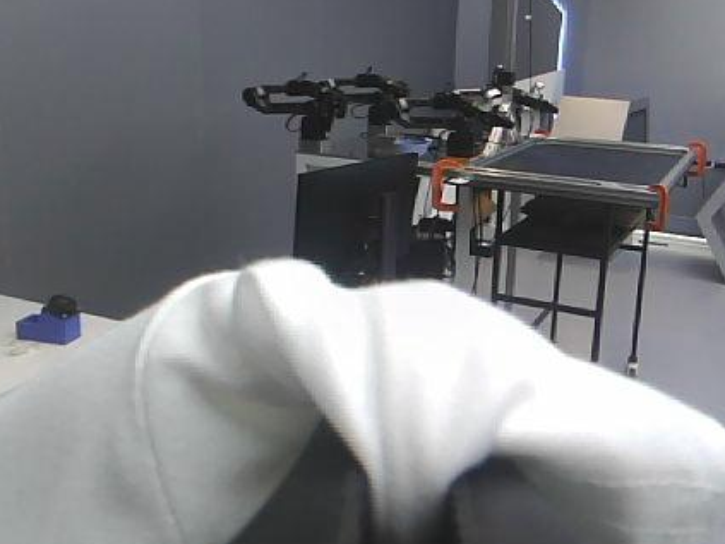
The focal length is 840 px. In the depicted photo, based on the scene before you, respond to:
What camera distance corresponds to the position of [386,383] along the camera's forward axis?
107 millimetres

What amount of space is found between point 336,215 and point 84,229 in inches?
38.58

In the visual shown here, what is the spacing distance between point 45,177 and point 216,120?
33.64 inches

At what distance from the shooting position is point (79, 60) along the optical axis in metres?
2.75

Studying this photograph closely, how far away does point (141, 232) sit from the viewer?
3.08 meters

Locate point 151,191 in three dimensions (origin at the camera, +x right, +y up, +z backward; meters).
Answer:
(-0.764, 0.294, -3.099)

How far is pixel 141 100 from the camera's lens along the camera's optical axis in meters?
3.00

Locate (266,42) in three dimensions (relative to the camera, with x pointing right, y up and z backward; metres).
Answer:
(-0.411, 0.985, -3.603)

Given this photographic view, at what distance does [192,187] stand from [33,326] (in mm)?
1297

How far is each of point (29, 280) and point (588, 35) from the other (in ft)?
11.35

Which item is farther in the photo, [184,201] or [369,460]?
[184,201]

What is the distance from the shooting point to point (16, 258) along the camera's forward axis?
8.612 feet

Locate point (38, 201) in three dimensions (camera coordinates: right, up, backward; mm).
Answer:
(-1002, 220, -2672)

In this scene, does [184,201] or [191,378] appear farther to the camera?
[184,201]

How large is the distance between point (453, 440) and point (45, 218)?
2.79m

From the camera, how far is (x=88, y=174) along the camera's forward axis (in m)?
2.83

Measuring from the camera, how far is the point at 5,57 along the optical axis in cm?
250.2

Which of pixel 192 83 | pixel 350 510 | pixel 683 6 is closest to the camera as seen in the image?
pixel 350 510

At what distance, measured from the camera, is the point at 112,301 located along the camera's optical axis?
9.832ft

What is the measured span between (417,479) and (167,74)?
3171mm

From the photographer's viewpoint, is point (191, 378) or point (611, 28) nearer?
point (191, 378)

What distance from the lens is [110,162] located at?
2907 mm

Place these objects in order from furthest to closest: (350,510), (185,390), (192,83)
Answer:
(192,83) → (185,390) → (350,510)
